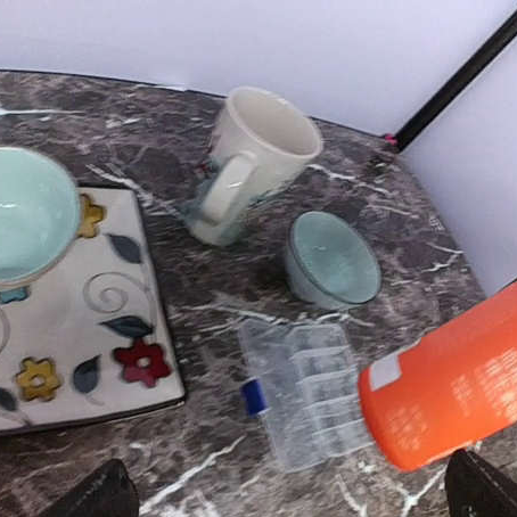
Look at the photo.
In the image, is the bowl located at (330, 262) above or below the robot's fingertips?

Above.

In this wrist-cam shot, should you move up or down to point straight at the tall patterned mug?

Up.

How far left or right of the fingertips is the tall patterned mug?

Left: 0.5 inches.

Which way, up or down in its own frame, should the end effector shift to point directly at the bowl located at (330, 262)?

Down.

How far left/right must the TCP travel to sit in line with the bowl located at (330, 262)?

Right: 1.9 inches.

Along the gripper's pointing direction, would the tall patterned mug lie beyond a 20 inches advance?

No.

